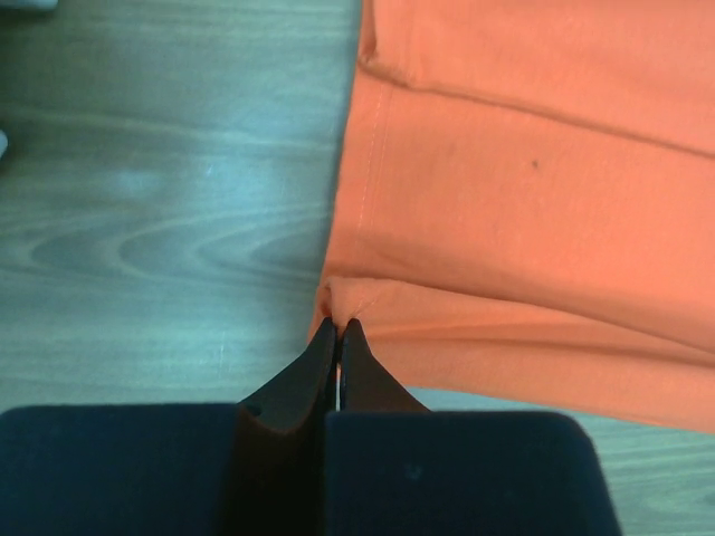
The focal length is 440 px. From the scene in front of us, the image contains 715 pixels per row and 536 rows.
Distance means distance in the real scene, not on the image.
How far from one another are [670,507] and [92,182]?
348 mm

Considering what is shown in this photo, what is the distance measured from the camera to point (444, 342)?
8.16 inches

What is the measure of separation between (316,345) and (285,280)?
88 mm

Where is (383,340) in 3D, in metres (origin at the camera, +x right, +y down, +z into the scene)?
(0.011, 0.031, 0.202)

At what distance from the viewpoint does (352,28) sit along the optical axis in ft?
0.588

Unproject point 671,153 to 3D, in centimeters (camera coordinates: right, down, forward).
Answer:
(14.7, -5.7, 20.5)

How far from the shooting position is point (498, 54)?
0.187 m

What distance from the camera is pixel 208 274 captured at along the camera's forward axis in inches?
7.67

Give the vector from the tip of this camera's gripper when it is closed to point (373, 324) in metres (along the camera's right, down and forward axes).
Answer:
(0.012, 0.004, 0.047)

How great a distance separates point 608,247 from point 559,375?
6.7 cm

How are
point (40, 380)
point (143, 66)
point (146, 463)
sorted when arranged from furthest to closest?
point (40, 380)
point (143, 66)
point (146, 463)

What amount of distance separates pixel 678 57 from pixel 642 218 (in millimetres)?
73

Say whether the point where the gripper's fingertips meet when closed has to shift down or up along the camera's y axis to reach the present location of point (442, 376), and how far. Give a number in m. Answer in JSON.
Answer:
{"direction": "down", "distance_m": 0.031}

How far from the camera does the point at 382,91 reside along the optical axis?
0.185 m

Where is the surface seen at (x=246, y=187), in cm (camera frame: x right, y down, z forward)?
(-4.9, -3.7, 18.8)

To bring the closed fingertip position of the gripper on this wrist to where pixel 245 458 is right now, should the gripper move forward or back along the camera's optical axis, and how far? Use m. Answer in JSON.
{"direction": "back", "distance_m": 0.109}

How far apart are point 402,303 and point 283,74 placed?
109mm

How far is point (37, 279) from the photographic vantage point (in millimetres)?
187

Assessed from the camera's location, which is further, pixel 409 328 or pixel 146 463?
pixel 409 328

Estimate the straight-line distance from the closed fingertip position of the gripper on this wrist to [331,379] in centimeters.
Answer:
5.3

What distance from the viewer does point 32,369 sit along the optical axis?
0.195 m

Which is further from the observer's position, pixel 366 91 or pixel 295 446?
pixel 366 91

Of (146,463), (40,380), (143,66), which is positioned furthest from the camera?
(40,380)

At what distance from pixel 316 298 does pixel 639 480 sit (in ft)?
0.699

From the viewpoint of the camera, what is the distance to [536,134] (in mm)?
196

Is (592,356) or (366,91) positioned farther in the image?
(592,356)

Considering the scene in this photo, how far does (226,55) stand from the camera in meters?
0.176
